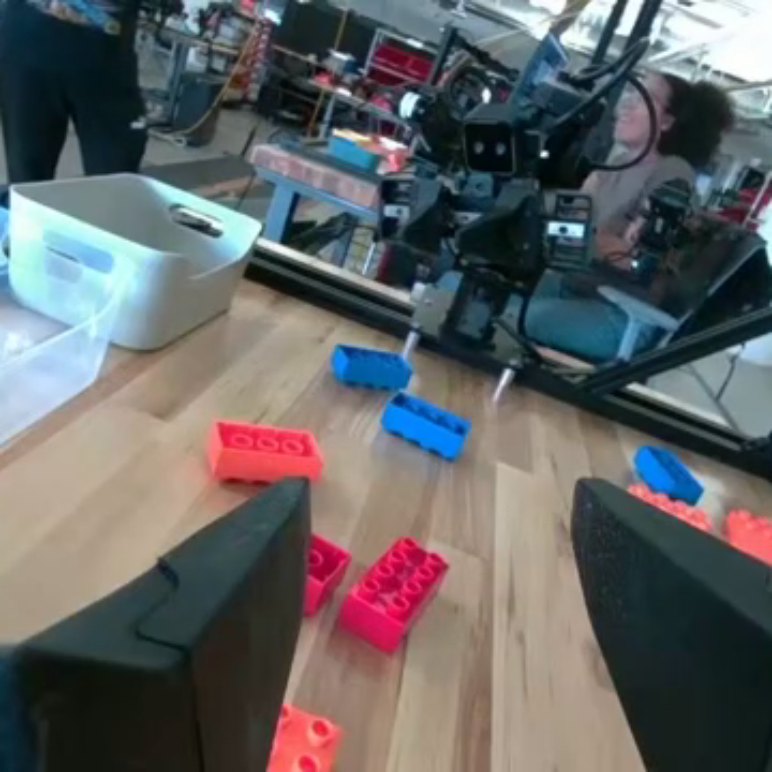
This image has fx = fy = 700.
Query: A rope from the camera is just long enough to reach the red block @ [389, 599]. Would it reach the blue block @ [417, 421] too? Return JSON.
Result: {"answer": "no"}
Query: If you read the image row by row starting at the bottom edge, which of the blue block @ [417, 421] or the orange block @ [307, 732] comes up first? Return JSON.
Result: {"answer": "the orange block"}
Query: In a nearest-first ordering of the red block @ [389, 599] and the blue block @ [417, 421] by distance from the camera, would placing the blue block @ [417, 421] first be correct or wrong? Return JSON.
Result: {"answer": "wrong"}
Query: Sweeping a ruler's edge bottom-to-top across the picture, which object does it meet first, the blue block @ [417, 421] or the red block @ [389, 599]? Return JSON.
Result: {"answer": "the red block"}
